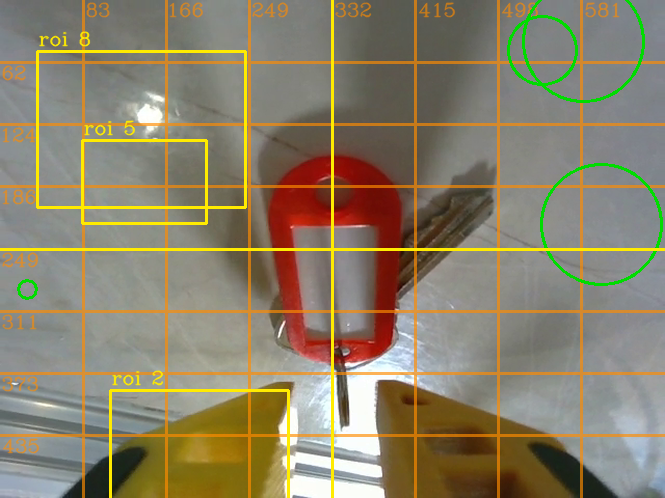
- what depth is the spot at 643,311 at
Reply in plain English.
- Around 8.7cm.
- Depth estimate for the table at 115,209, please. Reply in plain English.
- Its depth is about 6.9cm.
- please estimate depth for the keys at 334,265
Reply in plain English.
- Its depth is about 7.3cm.
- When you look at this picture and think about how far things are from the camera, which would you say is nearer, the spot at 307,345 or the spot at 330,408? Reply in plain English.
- Going with the spot at 307,345.
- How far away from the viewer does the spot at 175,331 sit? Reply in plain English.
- About 9.1cm from the camera.
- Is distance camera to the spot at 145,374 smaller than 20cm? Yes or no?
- Yes.
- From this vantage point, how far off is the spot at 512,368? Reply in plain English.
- I'd say 10.1cm.
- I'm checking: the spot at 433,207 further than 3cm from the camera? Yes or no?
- Yes.
